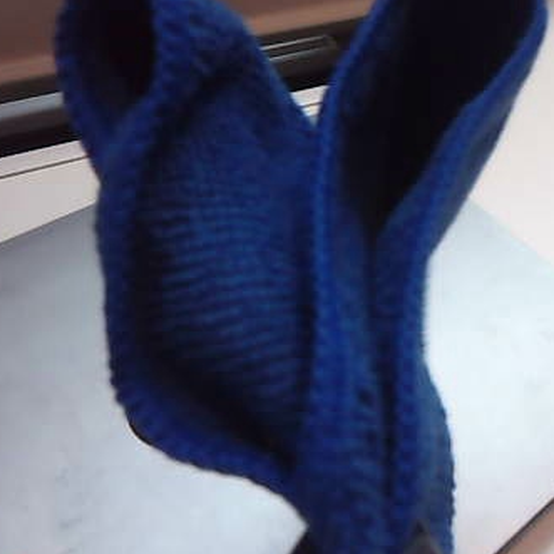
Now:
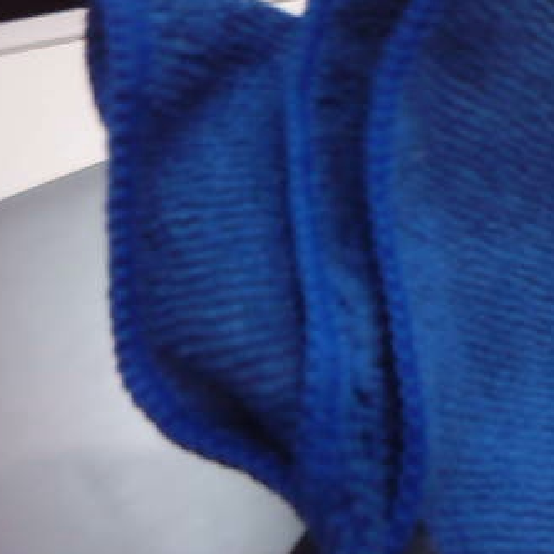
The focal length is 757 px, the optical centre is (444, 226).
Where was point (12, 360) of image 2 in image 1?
out of view
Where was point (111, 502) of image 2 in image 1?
out of view
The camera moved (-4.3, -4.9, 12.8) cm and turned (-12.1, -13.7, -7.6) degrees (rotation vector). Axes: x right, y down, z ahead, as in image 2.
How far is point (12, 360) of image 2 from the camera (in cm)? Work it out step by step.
Match in image 1: out of view, so can't triangulate
Depth by eye ≈ 18.5 cm
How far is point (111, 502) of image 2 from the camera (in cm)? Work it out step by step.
Match in image 1: out of view, so can't triangulate
Depth by eye ≈ 17.0 cm
